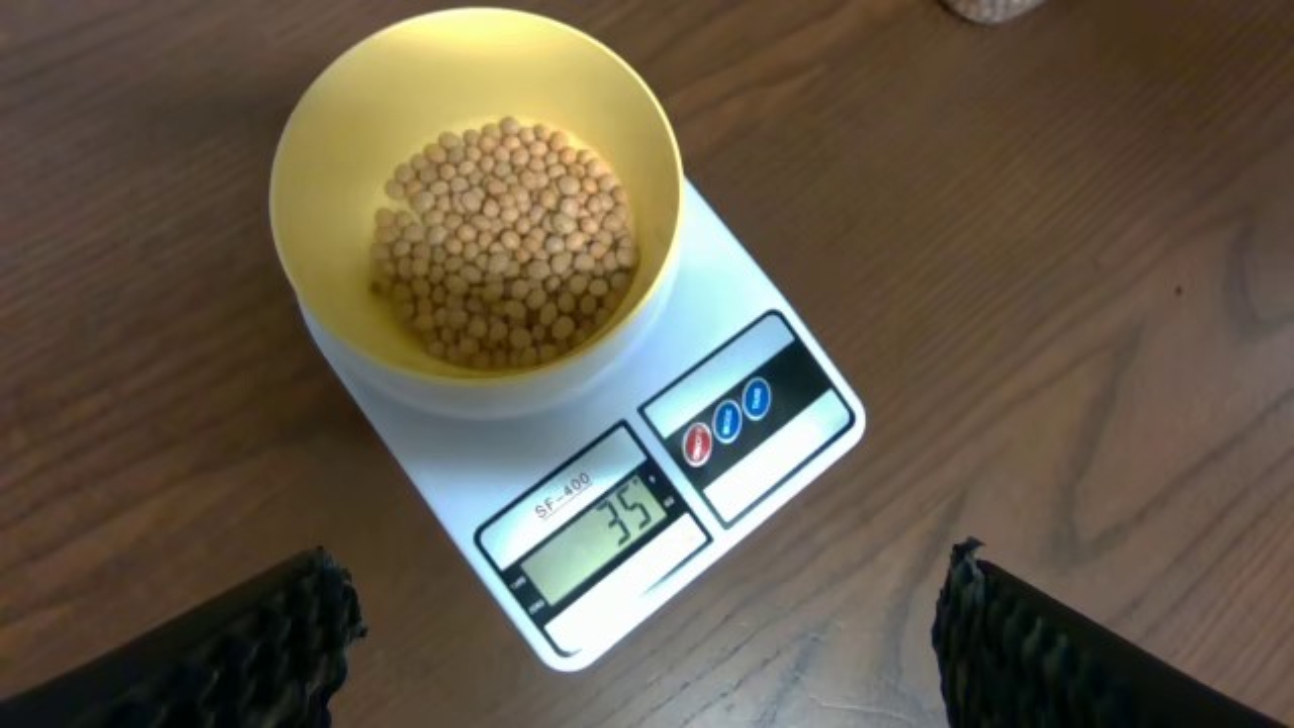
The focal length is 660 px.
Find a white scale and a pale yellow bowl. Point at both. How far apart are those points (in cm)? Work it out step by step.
White scale: pixel (595, 496), depth ≈ 23.6 cm
Pale yellow bowl: pixel (466, 67), depth ≈ 21.7 cm
Difference across the image ≈ 15.2 cm
Depth difference = 23.6 − 21.7 = 1.9 cm
Total distance = √(difference across the image² + depth difference²) = √(15.2² + 1.9²) = 15.3 cm
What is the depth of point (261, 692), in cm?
8.1
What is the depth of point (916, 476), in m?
0.268
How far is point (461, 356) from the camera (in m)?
0.218
